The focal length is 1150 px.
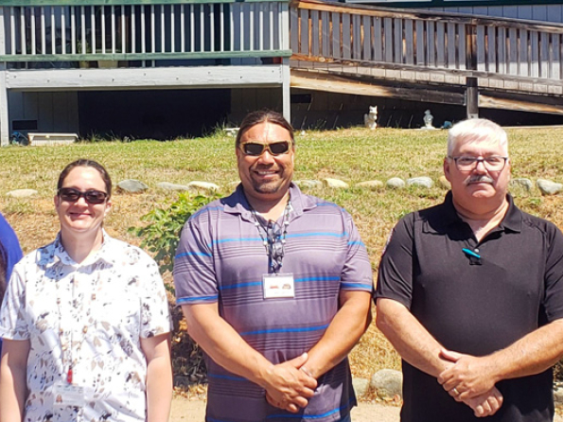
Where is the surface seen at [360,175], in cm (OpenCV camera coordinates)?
(67, -30, 982)

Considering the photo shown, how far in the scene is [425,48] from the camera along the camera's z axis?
15.0 metres

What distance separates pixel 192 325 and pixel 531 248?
113 centimetres

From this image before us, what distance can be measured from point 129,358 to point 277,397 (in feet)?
1.60

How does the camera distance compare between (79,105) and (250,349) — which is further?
(79,105)

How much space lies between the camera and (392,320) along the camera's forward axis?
146 inches

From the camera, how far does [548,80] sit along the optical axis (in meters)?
14.9

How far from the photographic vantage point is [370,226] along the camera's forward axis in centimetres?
820

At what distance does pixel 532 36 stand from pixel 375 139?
11.5ft

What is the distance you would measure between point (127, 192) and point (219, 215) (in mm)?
5238

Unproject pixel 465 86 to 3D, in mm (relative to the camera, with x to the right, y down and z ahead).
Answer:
(2402, -1632, 15045)

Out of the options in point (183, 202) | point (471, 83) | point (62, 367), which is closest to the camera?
point (62, 367)

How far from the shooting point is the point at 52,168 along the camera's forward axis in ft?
34.6

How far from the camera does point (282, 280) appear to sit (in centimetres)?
370

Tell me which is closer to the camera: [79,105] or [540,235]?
[540,235]

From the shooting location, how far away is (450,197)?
3884 mm

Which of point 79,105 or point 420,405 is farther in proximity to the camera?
point 79,105

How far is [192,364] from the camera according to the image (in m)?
6.68

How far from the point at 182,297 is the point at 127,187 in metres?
5.38

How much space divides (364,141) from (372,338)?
6.00 m

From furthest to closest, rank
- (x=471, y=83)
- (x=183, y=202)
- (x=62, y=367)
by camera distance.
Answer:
(x=471, y=83) → (x=183, y=202) → (x=62, y=367)

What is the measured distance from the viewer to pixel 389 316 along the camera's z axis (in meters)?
3.70

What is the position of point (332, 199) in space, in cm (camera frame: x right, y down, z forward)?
(39, -9, 876)
